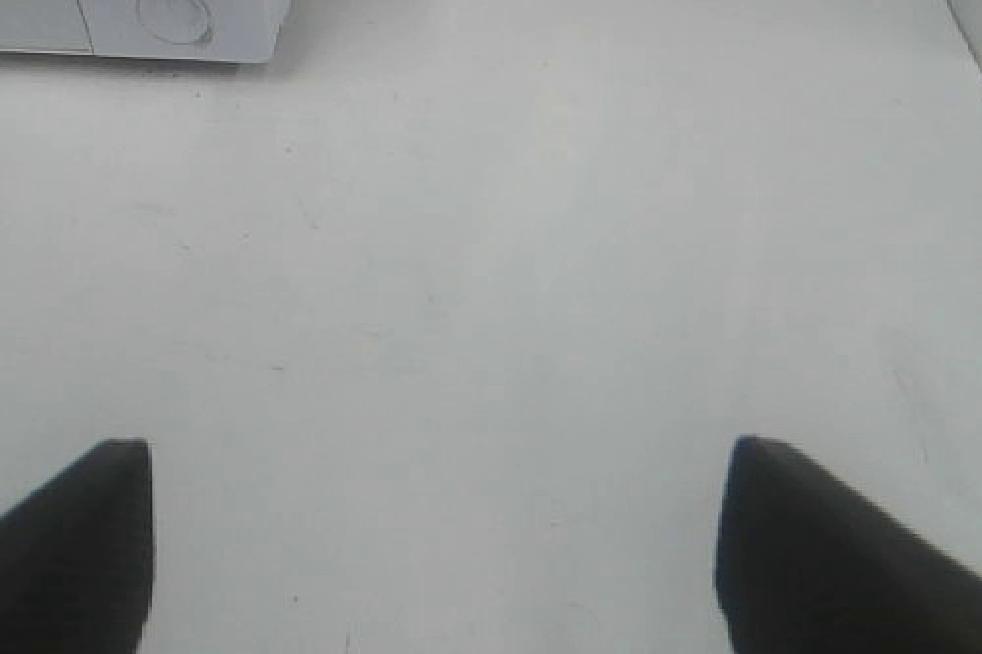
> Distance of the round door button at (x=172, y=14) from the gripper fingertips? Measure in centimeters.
Measured at the fingertips, my distance to the round door button at (x=172, y=14) is 42.3 centimeters.
